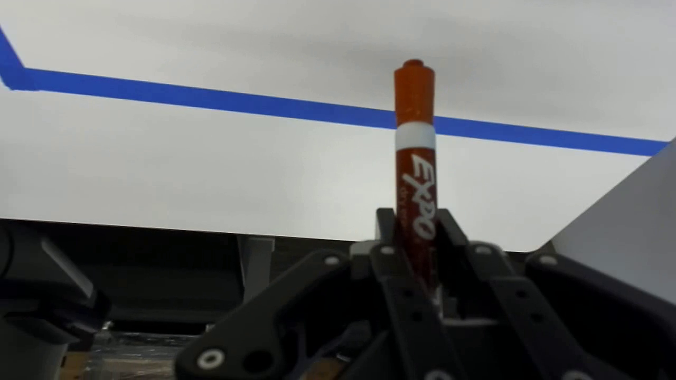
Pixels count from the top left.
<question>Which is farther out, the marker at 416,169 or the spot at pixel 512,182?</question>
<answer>spot at pixel 512,182</answer>
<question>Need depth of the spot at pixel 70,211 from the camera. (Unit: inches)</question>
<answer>19.9</answer>
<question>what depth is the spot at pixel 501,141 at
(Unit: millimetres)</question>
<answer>401</answer>
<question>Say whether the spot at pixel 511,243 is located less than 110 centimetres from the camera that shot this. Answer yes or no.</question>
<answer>yes</answer>
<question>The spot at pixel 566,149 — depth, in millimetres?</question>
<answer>411</answer>
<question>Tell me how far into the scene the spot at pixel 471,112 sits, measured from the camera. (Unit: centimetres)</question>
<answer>36.6</answer>
